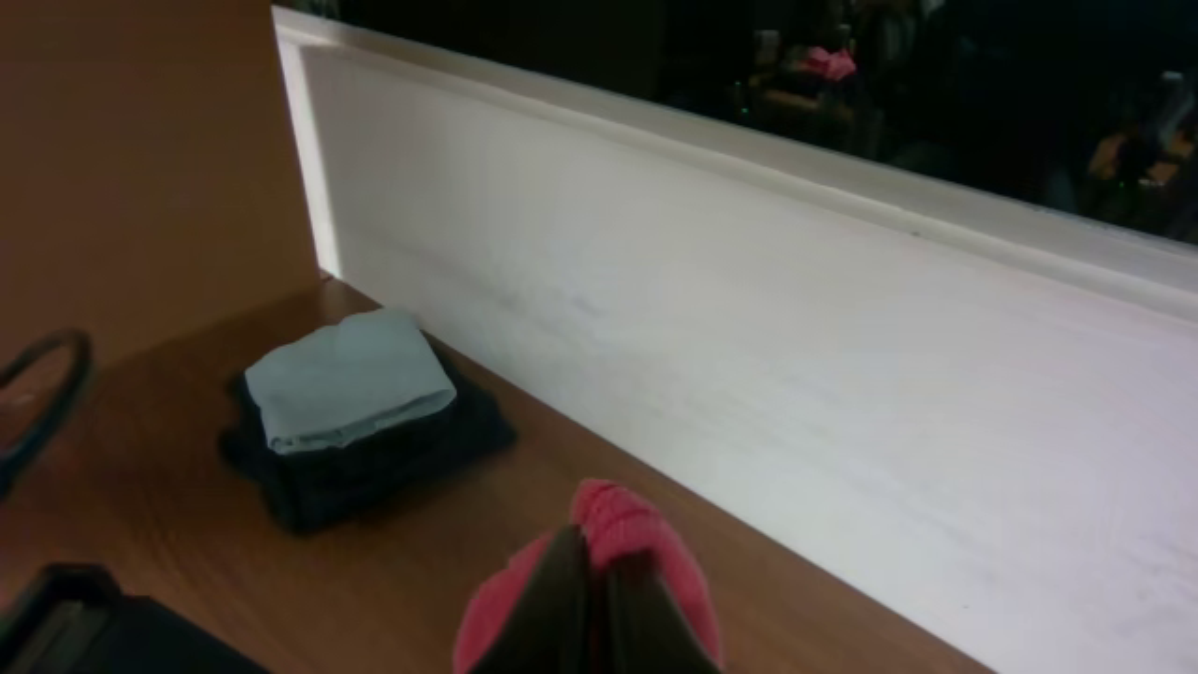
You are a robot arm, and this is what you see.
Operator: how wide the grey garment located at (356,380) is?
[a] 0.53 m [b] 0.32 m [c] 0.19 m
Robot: c
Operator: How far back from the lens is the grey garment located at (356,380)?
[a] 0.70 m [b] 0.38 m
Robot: a
